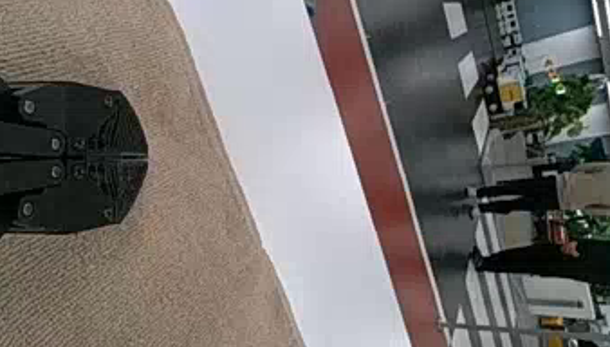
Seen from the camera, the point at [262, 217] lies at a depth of 0.31m.
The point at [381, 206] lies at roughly 2.66m from the camera.
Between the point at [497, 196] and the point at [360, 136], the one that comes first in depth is the point at [360, 136].
